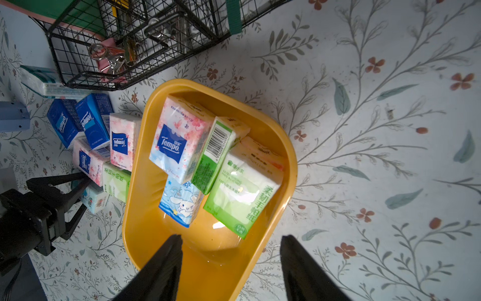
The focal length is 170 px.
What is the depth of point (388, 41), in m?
0.154
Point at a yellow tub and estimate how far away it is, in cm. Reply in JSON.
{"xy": [219, 259], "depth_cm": 25.8}
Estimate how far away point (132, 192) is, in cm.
20.6
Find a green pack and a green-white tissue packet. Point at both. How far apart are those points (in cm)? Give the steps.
Green pack: at (229, 130), depth ≈ 16.1 cm
Green-white tissue packet: at (248, 182), depth ≈ 15.3 cm
Difference in the image plane ≈ 4.8 cm
Depth difference = 16.1 − 15.3 = 0.8 cm
Straight-line distance = √(difference in the image plane² + depth difference²) = √(4.8² + 0.8²) = 4.9 cm
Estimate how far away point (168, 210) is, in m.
0.234
